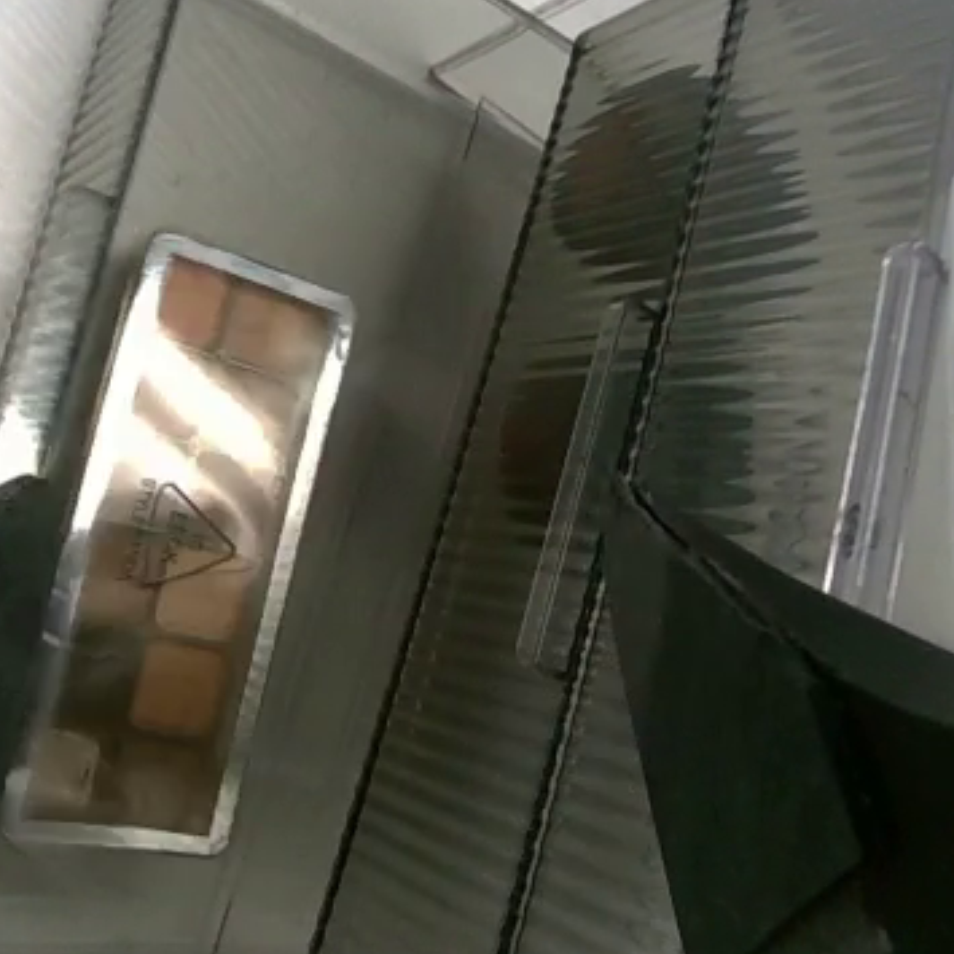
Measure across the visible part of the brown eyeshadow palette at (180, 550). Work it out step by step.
Actual size: about 12.9 cm
Edges: (109, 844), (251, 262)
Size in the image = sqrt((251 - 109)^2 + (844 - 262)^2) = 599 px
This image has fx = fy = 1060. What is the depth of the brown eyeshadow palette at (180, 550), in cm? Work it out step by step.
Depth = focal length * actual size / size in the image = 1060 * 12.9 / 599 = 22.8 cm
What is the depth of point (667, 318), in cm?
19.6
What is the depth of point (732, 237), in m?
0.190
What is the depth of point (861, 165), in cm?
17.2
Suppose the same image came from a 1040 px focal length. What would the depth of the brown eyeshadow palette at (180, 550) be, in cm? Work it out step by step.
Depth = focal length * actual size / size in the image = 1040 * 12.9 / 599 = 22.4 cm
